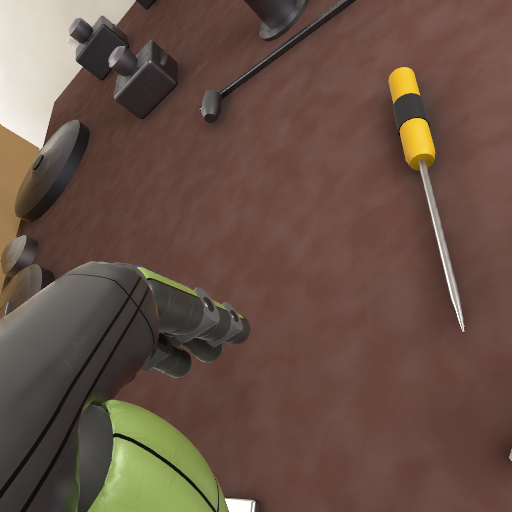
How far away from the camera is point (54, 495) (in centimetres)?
7.4

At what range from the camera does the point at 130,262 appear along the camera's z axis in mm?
880

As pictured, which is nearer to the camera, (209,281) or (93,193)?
(209,281)

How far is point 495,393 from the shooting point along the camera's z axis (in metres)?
0.358

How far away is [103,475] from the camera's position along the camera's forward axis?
8.8 centimetres

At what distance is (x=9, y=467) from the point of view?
0.233ft

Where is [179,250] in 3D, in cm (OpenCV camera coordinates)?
(-12.5, -0.9, 77.7)

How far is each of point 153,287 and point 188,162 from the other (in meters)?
0.783

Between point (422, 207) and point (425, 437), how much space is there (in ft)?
0.726

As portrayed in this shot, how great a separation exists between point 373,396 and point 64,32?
2266 millimetres

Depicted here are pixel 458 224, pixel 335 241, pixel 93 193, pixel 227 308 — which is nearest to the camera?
pixel 227 308

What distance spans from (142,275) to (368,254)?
388mm

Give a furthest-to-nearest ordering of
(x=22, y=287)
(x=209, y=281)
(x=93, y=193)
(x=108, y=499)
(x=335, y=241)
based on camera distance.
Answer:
(x=93, y=193), (x=22, y=287), (x=209, y=281), (x=335, y=241), (x=108, y=499)

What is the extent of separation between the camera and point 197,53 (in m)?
1.136

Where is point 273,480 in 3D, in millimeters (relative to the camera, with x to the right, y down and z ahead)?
(17, 215, 458)

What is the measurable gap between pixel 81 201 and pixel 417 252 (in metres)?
0.994

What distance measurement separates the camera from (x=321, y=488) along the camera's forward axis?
420 mm

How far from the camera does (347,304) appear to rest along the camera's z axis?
0.492 m

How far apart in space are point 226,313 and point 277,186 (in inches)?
19.28

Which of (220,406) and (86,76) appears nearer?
(220,406)

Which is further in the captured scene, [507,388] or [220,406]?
[220,406]

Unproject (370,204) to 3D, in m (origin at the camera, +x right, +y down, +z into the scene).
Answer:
(0.128, -0.057, 0.532)

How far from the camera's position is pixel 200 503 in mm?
97
